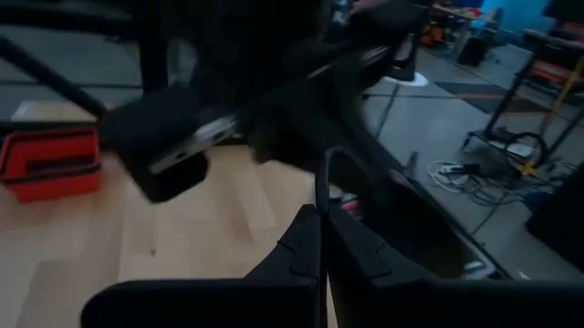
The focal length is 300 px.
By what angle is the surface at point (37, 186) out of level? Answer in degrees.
84
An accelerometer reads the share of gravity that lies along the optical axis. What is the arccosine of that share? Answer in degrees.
54
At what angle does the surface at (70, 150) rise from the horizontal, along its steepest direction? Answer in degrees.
42
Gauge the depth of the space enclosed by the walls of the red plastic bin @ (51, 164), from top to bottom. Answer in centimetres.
4
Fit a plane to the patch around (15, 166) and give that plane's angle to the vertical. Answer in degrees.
18
